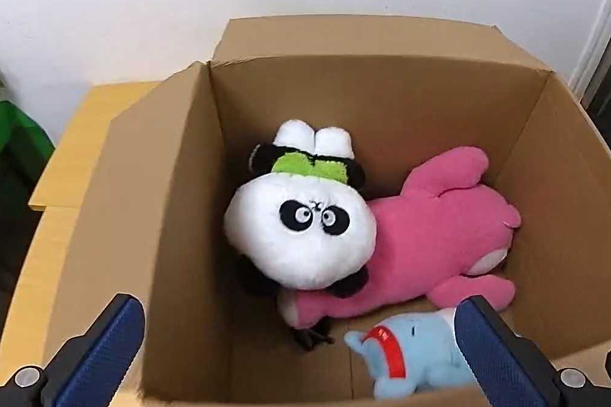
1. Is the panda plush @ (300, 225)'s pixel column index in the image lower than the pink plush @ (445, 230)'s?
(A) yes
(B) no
(A)
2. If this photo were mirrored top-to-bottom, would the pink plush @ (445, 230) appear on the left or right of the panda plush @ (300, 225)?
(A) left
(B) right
(B)
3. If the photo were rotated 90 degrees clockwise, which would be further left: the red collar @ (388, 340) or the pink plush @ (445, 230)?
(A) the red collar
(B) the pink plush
(A)
